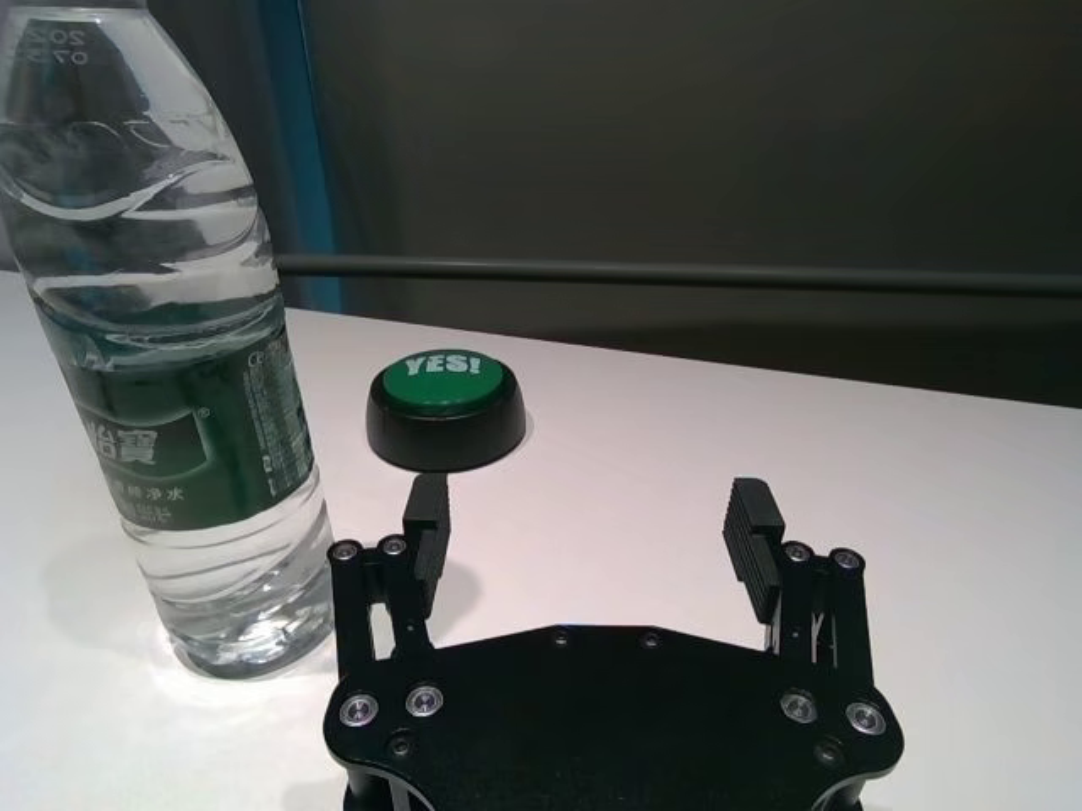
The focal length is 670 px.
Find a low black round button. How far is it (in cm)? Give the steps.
Pixel: (445, 406)
Edges: (367, 410), (523, 410)
Size in pixels = 523 − 367 = 156 px
True size ≈ 8.1 cm
Depth = focal length × true size / size in pixels = 670 × 8.1 / 156 = 34.8 cm
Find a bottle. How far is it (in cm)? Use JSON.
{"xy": [137, 232], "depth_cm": 15.7}
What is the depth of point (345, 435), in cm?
37.2
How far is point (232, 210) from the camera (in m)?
0.172
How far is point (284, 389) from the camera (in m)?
0.207
